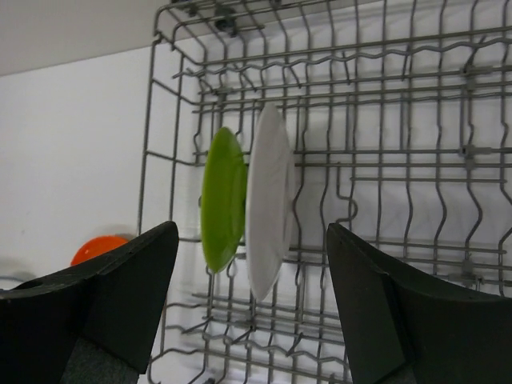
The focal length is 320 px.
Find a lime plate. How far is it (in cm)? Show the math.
Position in the image: (225, 179)
Opposite edges: (219, 271), (227, 128)
Apparent span = sqrt((227 - 219)^2 + (271 - 128)^2) = 143 px
Real span: about 13.6 cm
Distance from the camera = focal length * real span / apparent span = 320 * 13.6 / 143 = 30.4 cm
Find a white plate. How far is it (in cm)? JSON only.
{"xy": [270, 180], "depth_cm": 23.9}
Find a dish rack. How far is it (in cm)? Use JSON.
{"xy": [390, 91], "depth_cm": 35.2}
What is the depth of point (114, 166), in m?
0.470
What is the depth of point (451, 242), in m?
0.322
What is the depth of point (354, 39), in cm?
37.1
